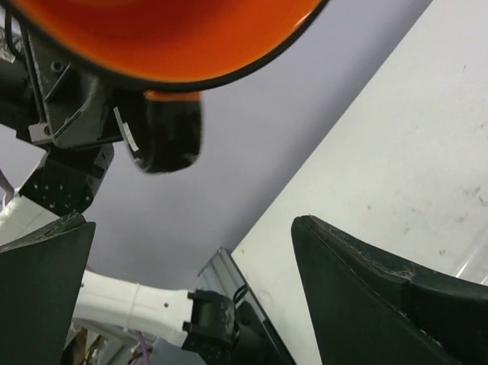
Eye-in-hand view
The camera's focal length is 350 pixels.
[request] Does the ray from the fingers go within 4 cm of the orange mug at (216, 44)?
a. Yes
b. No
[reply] b
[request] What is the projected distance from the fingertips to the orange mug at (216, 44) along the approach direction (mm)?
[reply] 13 mm
